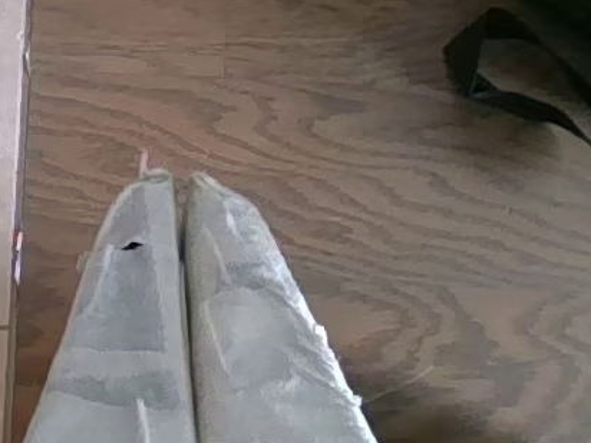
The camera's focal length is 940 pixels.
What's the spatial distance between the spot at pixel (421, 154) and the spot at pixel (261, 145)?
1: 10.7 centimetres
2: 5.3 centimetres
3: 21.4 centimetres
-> 1: 10.7 centimetres
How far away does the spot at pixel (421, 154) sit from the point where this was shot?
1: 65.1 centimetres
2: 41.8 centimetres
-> 1: 65.1 centimetres
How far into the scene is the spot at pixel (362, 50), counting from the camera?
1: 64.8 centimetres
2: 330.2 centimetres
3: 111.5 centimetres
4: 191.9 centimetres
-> 1: 64.8 centimetres
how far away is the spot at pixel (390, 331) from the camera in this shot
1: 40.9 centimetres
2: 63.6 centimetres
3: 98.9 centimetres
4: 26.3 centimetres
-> 2: 63.6 centimetres
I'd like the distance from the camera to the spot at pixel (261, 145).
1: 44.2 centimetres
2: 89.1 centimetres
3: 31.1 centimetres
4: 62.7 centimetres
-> 4: 62.7 centimetres
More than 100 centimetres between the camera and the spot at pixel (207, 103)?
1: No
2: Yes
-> 1: No
